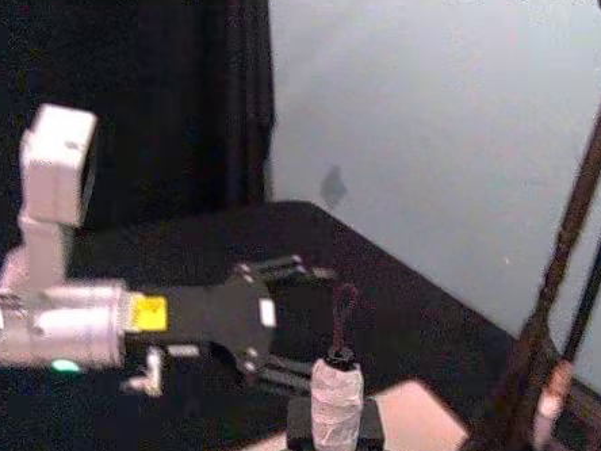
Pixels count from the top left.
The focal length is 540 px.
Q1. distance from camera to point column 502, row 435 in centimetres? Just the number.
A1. 38.0

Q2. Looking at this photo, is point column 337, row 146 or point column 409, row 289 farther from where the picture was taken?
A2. point column 337, row 146

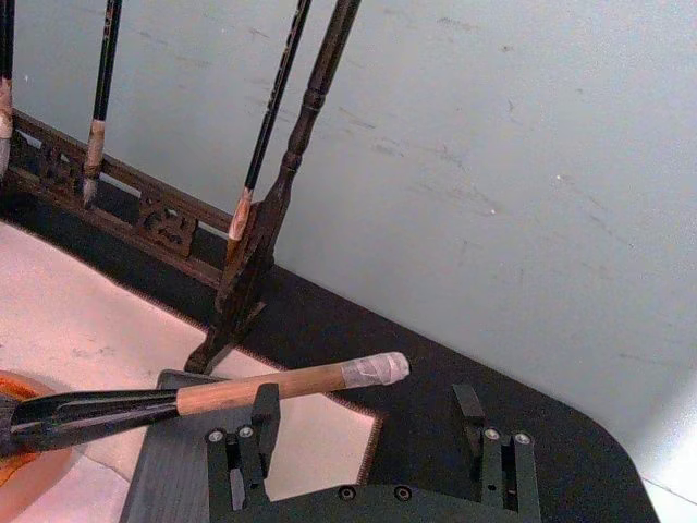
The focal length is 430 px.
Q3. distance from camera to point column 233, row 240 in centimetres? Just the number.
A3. 29.2

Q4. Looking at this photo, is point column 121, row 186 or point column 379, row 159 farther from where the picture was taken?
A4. point column 121, row 186

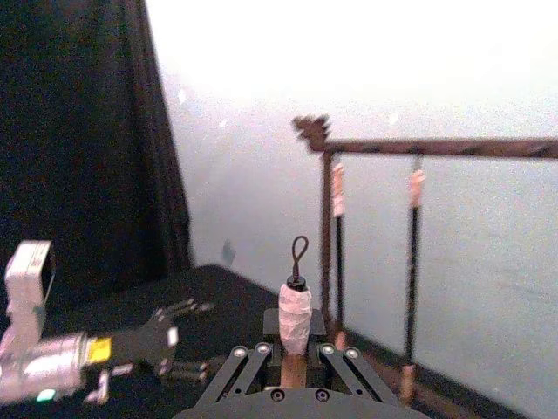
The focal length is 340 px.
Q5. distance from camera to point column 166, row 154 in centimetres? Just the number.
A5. 96.2

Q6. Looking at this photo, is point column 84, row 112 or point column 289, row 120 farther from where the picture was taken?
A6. point column 84, row 112

